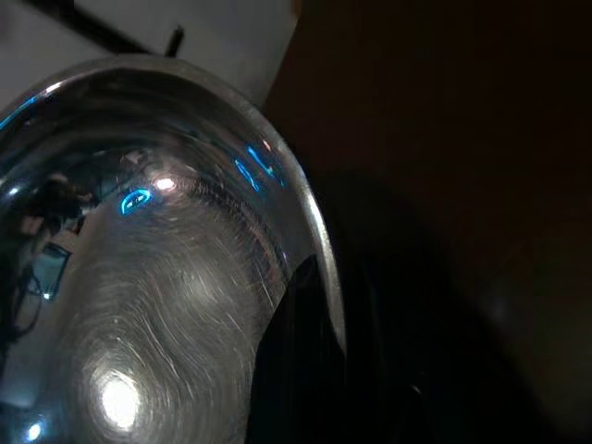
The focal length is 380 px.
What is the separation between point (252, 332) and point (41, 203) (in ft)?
0.339

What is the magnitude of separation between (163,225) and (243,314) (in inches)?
1.91

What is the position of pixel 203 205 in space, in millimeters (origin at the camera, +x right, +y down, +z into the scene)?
(-33, -5, 136)

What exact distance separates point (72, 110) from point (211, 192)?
0.056m

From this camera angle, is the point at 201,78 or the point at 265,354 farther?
the point at 201,78

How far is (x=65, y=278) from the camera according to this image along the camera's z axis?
5.93 inches

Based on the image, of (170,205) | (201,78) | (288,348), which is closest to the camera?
(288,348)

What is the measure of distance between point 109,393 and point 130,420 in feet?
0.043

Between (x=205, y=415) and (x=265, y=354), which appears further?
(x=205, y=415)

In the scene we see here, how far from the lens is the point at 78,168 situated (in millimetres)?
150

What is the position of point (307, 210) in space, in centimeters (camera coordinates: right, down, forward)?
(0.3, -0.2, 8.3)

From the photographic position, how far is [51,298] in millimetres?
150

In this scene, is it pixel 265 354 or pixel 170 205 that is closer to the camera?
pixel 265 354

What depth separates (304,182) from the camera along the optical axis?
8.4 cm

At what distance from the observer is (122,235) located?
5.82 inches

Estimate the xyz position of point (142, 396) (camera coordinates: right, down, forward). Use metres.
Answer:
(-0.053, 0.062, 0.131)

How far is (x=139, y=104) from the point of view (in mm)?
124

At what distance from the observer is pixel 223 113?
10.6cm

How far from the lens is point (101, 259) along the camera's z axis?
15.0 cm

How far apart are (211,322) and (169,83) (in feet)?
0.251

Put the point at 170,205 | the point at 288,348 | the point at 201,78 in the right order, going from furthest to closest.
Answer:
the point at 170,205
the point at 201,78
the point at 288,348

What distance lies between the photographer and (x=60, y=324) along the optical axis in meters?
0.149
